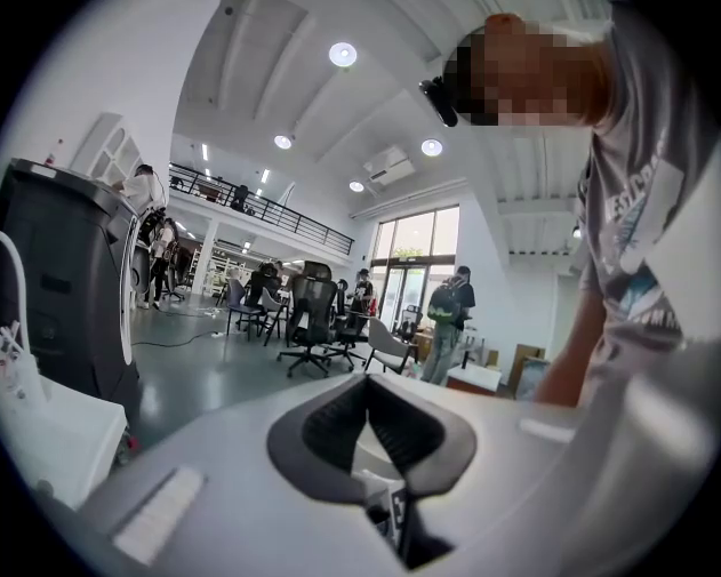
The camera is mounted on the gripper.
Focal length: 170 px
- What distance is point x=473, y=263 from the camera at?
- From where the picture was taken, point x=473, y=263 is about 3.85 m away.
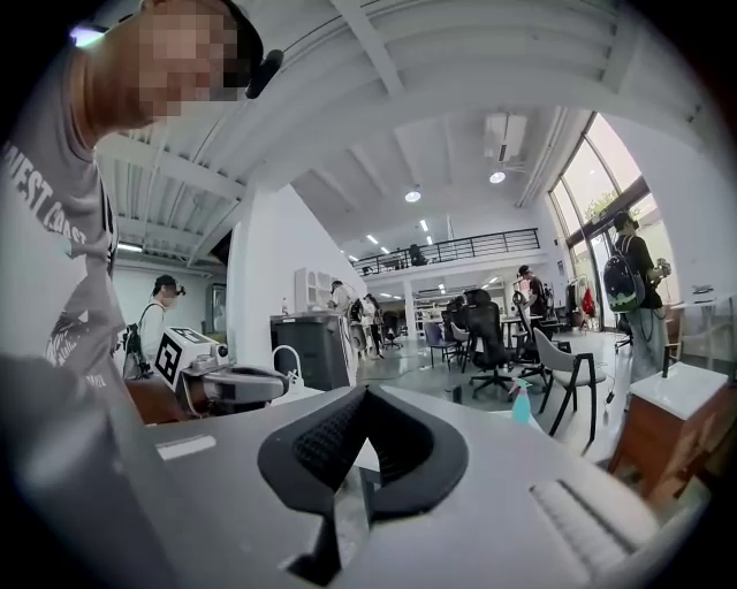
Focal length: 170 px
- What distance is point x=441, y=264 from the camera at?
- From where the picture was taken, point x=441, y=264 is about 6.09 m away.
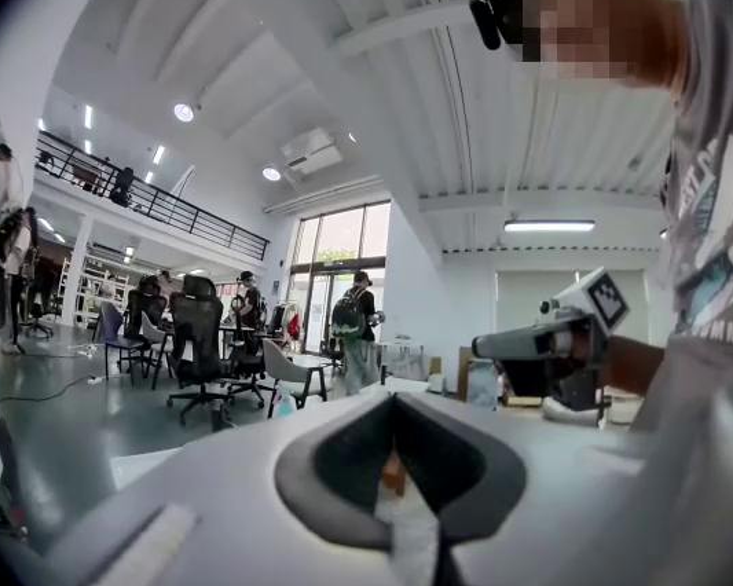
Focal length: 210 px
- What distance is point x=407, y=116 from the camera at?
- From where the picture was taken, point x=407, y=116 is about 1.38 m away.
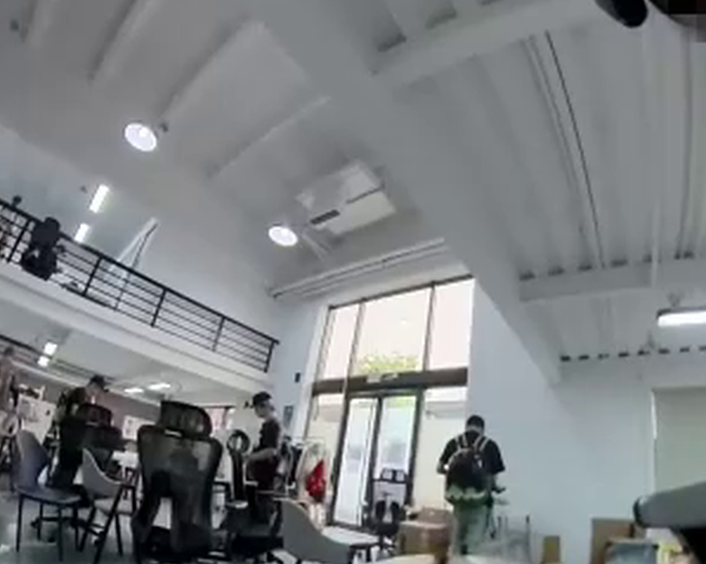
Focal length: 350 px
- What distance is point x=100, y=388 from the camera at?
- From where the picture was taken, point x=100, y=388 is about 7.41 m away.
